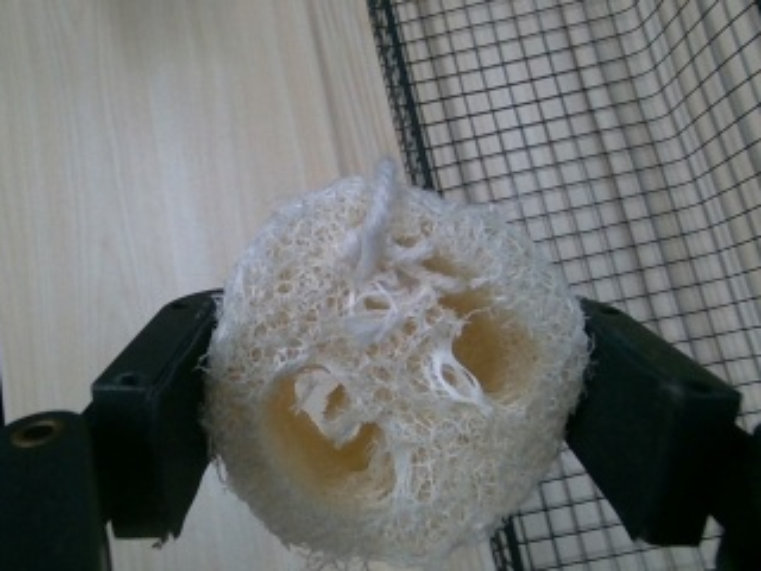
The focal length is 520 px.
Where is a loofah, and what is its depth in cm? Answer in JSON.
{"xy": [400, 343], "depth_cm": 6.5}
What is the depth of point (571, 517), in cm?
25.1
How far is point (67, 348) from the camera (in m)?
0.283
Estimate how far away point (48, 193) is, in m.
0.298
